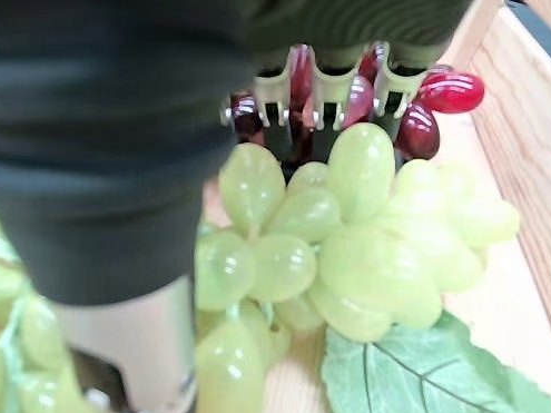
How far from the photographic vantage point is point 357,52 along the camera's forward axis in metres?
0.13

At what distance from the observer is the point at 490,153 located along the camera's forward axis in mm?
286

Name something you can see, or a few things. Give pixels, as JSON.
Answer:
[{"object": "leaf", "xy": [442, 406]}]

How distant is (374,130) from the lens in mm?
123

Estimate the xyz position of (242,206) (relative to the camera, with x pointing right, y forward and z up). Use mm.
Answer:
(-12, 128, 0)

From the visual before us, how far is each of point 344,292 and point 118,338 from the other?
0.07 meters

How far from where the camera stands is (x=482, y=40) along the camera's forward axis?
34.3 cm

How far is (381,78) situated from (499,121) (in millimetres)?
199

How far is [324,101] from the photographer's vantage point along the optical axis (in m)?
0.15

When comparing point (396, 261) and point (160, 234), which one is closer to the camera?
point (160, 234)

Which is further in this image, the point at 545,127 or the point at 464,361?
the point at 545,127

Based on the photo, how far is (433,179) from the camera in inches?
5.39

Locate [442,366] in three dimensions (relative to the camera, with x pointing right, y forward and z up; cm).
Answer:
(7.1, 14.3, -6.8)

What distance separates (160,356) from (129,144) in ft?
0.14

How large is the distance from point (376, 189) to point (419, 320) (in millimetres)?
49

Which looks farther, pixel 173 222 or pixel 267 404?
pixel 267 404

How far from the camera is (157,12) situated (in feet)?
0.15

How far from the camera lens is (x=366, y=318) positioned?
117mm
